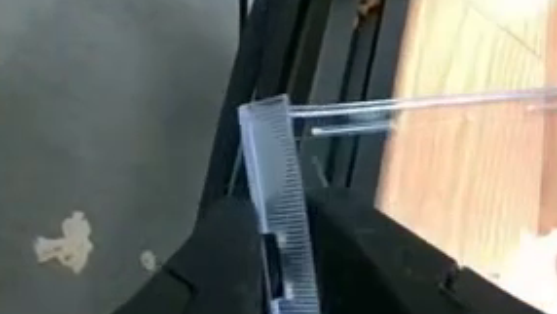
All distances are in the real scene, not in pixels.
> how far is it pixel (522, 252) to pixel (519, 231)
Just about 0.5 centimeters.
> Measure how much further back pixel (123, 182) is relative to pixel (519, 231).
58.9 centimeters farther.
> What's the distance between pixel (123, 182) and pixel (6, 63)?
Looks like 19.5 centimeters.
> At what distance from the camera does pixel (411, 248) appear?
It's roughly 8.3 centimeters from the lens.
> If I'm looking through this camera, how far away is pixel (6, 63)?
I'd estimate 68.8 centimeters.
